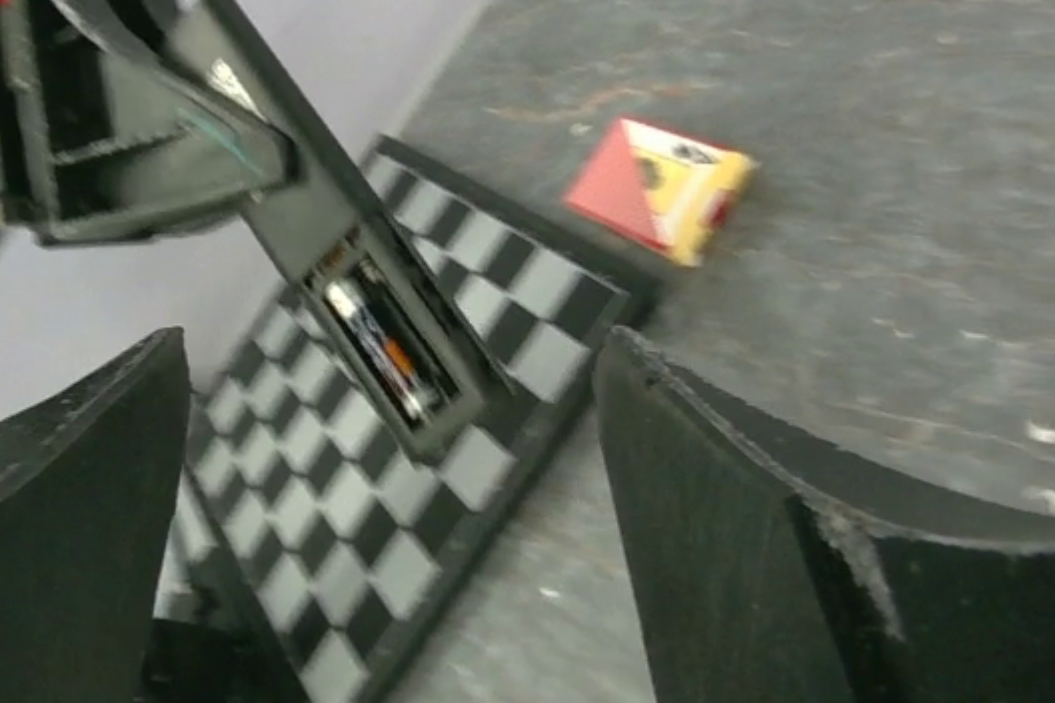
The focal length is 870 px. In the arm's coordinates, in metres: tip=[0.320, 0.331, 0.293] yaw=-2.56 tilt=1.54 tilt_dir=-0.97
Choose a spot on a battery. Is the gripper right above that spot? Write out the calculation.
Battery: pixel (396, 358)
Spot straight below the gripper: (888, 638)
Gap right in the image ≈ -0.048 m
Gap up in the image ≈ 0.040 m
Image right, in the arm's axes = (cos(yaw), sin(yaw)) = (cos(-2.56), sin(-2.56)) = (-0.836, -0.549)
Image up, in the arm's axes = (-sin(yaw), cos(yaw)) = (0.549, -0.836)
Move = gap right * image right + gap up * image up = -0.048 * (-0.836, -0.549) + 0.040 * (0.549, -0.836) = (0.062, -0.007) m
Target = tip + move = (0.320, 0.331) + (0.062, -0.007) = (0.382, 0.324) m
Distance to move = sqrt(0.062^2 + (-0.007)^2) = 0.062 m
Lined up (within 0.02 m)? 0.062 >= 0.02, so no
